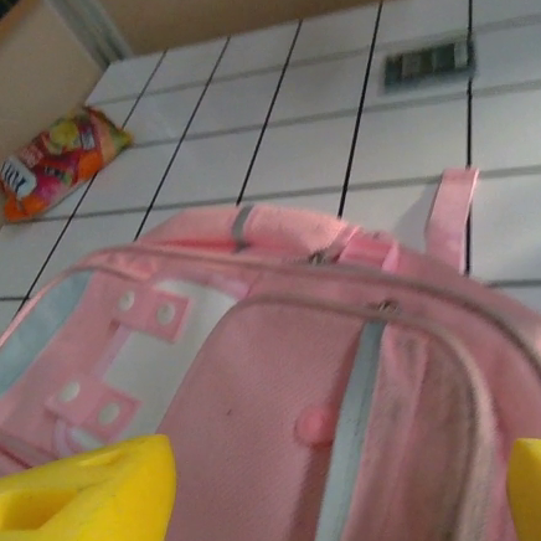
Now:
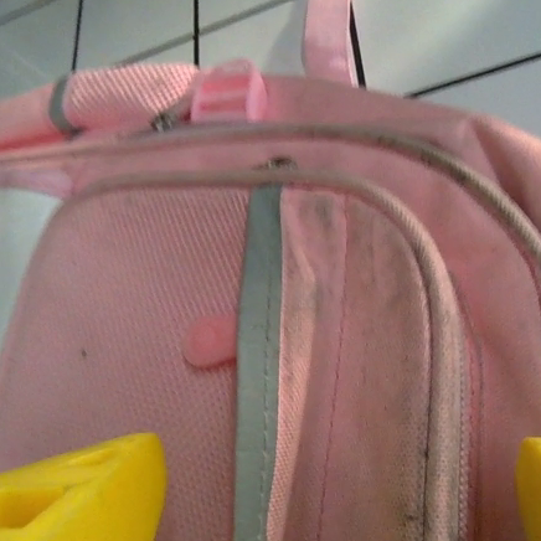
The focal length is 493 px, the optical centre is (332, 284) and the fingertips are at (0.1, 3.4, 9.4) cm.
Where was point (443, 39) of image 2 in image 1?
[536, 248]
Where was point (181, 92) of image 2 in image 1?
[332, 239]
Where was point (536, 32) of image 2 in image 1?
out of view
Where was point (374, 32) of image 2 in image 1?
[484, 229]
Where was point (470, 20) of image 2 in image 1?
out of view
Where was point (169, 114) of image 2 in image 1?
[323, 254]
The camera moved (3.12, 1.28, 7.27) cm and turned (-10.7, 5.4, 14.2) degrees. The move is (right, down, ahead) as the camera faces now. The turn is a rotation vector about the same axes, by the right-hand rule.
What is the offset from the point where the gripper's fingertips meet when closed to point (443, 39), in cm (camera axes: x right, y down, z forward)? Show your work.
Same point in image 1: (536, 248)
Lens distortion: small
Without the rotation = (536, 248) rotated by (10.7, -5.4, -14.2) degrees = (464, 112)
Shift in y = 112 - 39 = 73 px
Pixels from centre = 112 - 284 = -172 px
Depth = (focal length * move down - pixels from centre * move ahead) / shift = (493 * 1.28 - (-172) * 7.27) / 73 = (631.04 - (-1250.44)) / 73 = 1881.48 / 73 = 25.8 cm
Right of the camera ≈ 5.9 cm
Down from the camera ≈ -13.0 cm
Offset = (right, down, depth) - fingertips = (5.9, -13.0, 25.8) - (0.1, 3.4, 9.4) = (5.8, -16.4, 16.4) cm
Is that point where the fingertips would close? no
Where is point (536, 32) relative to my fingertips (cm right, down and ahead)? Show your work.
Same point in image 1: out of view, so can't triangulate
Estimated depth ≈ 23.3 cm
Right of the camera ≈ 9.8 cm
Down from the camera ≈ -12.1 cm
Offset = (right, down, depth) - fingertips = (9.8, -12.1, 23.3) - (0.1, 3.4, 9.4) = (9.7, -15.5, 13.9) cm
Is that point where the fingertips would close? no
